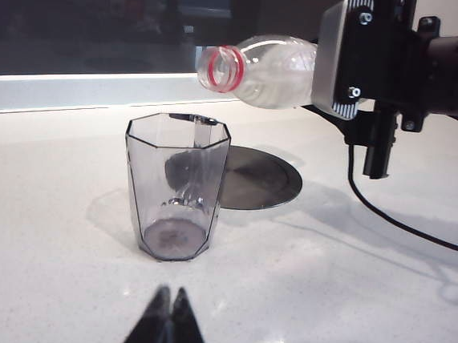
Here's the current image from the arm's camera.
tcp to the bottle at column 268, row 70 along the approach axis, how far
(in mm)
208 mm
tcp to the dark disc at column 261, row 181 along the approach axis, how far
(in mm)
296 mm
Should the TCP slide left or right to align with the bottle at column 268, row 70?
Right
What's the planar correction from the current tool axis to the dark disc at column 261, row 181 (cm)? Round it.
Right by 7 cm / down by 16 cm
